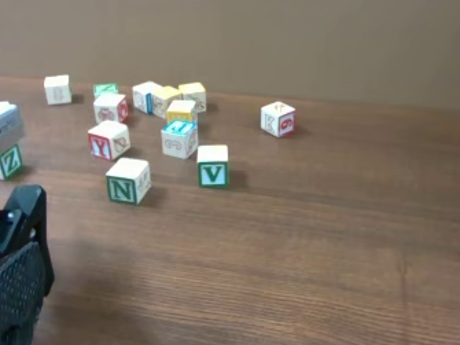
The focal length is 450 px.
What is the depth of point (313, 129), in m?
0.552
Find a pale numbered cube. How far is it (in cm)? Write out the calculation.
Position in the image: (109, 135)
Edge pixels: (88, 140), (129, 140)
Span in the image = 129 - 88 = 41 px
True span ≈ 4.3 cm
Distance from the camera = focal length × true span / span in the image = 450 × 4.3 / 41 = 47.2 cm
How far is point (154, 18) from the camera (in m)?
0.626
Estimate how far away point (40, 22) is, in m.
0.656
